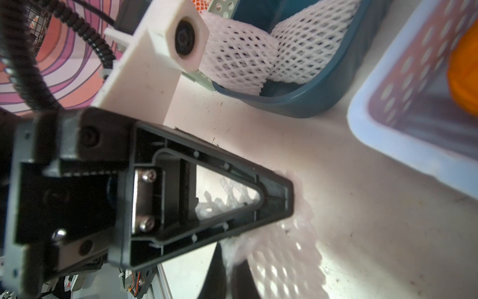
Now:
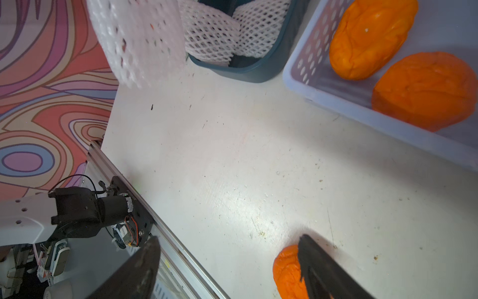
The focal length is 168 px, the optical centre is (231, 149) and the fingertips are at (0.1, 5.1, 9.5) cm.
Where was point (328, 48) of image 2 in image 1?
[442, 64]
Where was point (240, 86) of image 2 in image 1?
[277, 121]
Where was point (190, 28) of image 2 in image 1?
[211, 47]
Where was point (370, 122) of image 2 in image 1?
out of view
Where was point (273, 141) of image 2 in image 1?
[321, 211]
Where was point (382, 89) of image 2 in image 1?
out of view
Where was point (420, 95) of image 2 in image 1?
out of view
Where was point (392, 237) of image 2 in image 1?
out of view
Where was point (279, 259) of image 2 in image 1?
out of view
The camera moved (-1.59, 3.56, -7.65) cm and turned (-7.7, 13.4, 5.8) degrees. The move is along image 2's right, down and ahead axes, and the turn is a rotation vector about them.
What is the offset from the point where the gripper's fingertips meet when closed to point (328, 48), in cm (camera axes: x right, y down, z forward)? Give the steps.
Same point in image 1: (442, 64)
Lens distortion: small
Corrected for the turn = (442, 64) rotated by (7.7, -13.4, -5.8) degrees = (365, 39)
Shift in x = 365 - 328 = 37 px
Pixels from centre = 365 - 231 = 134 px
Depth = (focal length · move right - pixels from centre · move ahead) / shift = (168 · (-1.59) - 134 · (-7.65)) / 37 = (-267.12 - (-1025.1)) / 37 = 757.98 / 37 = 20.5 cm
Right of the camera ≈ 11.9 cm
Down from the camera ≈ -11.5 cm
Offset = (right, down, depth) - fingertips = (11.9, -11.5, 20.5) - (0.1, 5.1, 9.5) = (11.8, -16.6, 11.0) cm
If I closed now, would that point be between the fingertips? no
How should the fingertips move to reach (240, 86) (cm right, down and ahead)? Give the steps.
Same point in image 1: (277, 121)
Lens distortion: small, but non-square pixels can throw off triangulation
Depth ≈ 29.5 cm
Right of the camera ≈ 1.7 cm
Down from the camera ≈ -10.3 cm
Offset = (right, down, depth) - fingertips = (1.7, -10.3, 29.5) - (0.1, 5.1, 9.5) = (1.6, -15.4, 20.0) cm
If I closed now, would that point be between the fingertips? no
